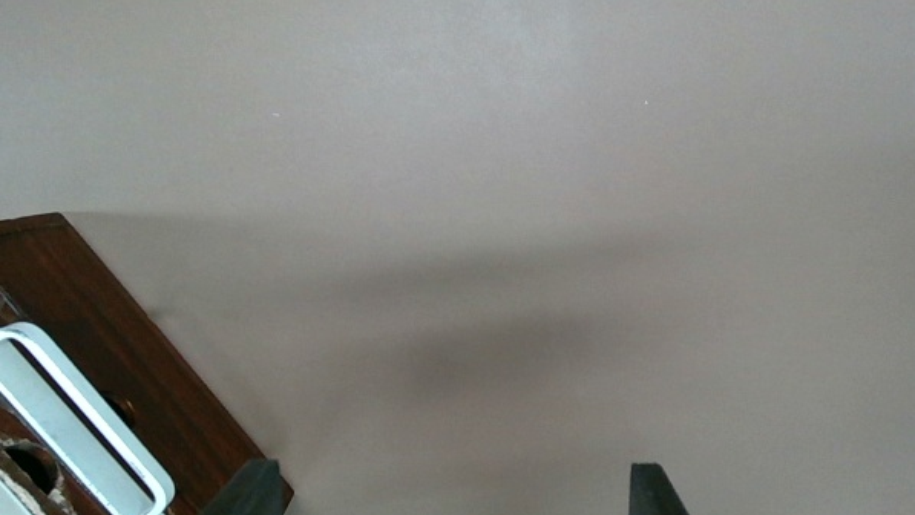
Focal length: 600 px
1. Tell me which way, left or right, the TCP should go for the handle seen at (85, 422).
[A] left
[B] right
A
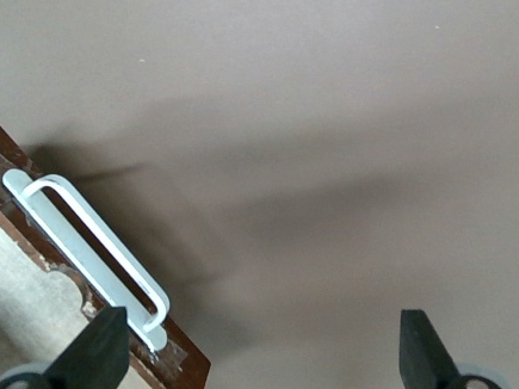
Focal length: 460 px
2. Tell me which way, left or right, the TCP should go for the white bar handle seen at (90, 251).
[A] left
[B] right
A
